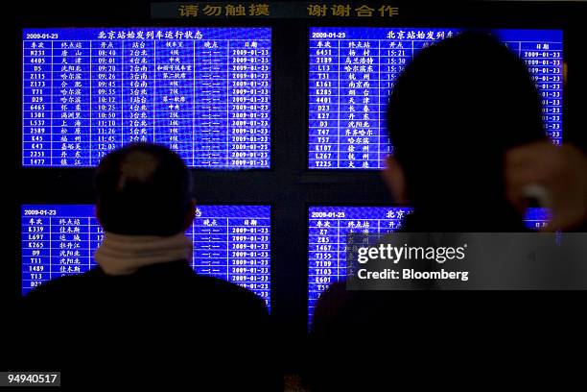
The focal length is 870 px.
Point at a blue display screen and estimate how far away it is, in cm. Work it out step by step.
Location: (209, 233)
Edge pixels: (21, 239), (269, 247)
Size in the image = √((269 − 21)² + (247 − 239)²) = 248 px
Real size ≈ 82.6 cm
Distance = focal length × real size / size in the image = 870 × 82.6 / 248 = 289.8 cm
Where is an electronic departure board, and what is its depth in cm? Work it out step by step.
Location: (375, 73)
Edge pixels: (310, 102), (561, 58)
Size in the image = √((561 − 310)² + (102 − 58)²) = 255 px
Real size ≈ 84.4 cm
Distance = focal length × real size / size in the image = 870 × 84.4 / 255 = 288.0 cm
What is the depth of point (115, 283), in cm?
224.5
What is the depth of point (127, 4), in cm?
290.5
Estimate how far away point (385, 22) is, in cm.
287.6
